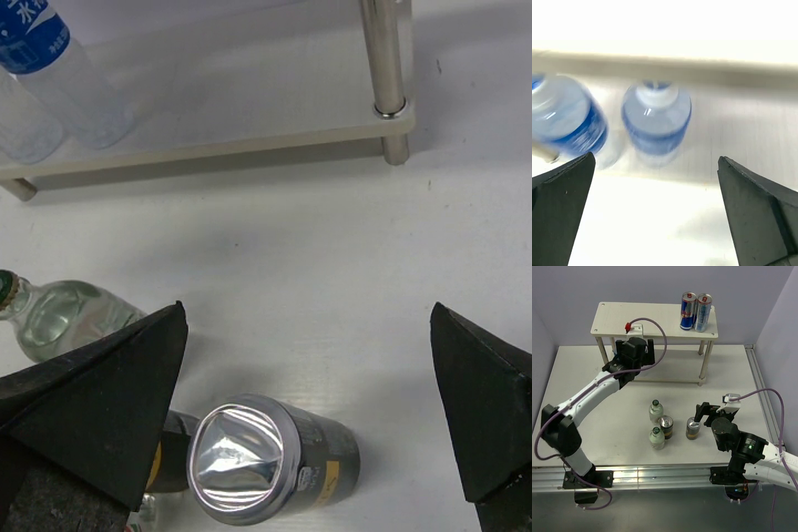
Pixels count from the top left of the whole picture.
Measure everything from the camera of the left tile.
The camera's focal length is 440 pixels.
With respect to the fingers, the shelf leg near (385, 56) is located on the right.
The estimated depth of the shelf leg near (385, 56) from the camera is 322 mm.
